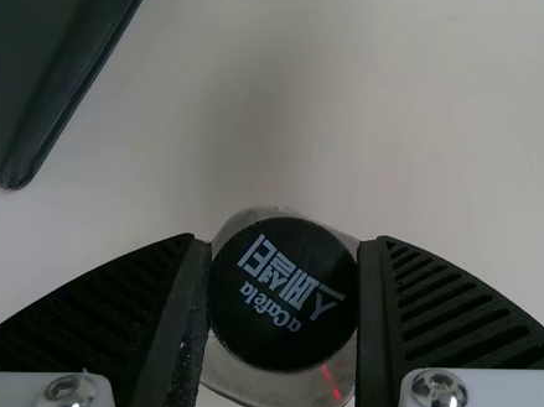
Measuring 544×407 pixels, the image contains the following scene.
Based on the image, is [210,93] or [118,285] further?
[210,93]

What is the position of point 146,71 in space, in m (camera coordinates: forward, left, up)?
(0.329, 0.082, 0.088)

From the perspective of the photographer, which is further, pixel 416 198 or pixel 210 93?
pixel 210 93

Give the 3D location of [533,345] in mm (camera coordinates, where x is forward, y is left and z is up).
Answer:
(79, -45, -25)

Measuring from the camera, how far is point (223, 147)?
1.012ft

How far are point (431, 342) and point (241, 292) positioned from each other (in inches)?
1.95

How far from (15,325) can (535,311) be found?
0.874ft

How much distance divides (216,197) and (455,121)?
159mm

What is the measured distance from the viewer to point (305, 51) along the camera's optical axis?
325 mm

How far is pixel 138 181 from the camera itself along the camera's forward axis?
306 millimetres

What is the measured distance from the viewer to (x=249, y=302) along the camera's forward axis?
0.117m

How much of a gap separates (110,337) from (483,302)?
0.234ft

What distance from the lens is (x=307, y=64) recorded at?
0.322m

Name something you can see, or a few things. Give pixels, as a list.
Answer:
- coffee bottle (294, 391)

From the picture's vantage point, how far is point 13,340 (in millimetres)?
88

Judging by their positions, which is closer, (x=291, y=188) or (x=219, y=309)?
(x=219, y=309)

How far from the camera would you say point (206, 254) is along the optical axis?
119 millimetres

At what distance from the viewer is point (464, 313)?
8.9cm
